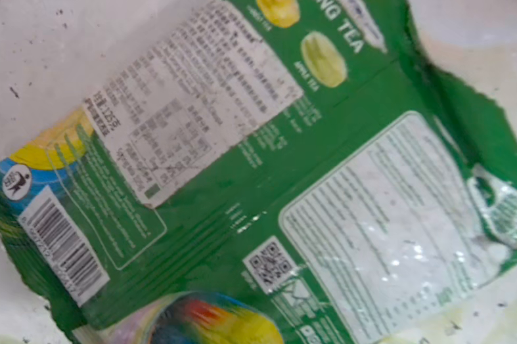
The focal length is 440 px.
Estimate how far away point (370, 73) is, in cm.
14.3
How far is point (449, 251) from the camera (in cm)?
13.9
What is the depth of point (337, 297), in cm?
13.9
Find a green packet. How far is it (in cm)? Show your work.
Position in the image: (283, 189)
Edge pixels: (146, 52), (374, 342)
Apparent size = √((374 - 146)² + (342 - 52)²) = 369 px
Physical size ≈ 11.6 cm
Depth = focal length × physical size / apparent size = 440 × 11.6 / 369 = 13.8 cm
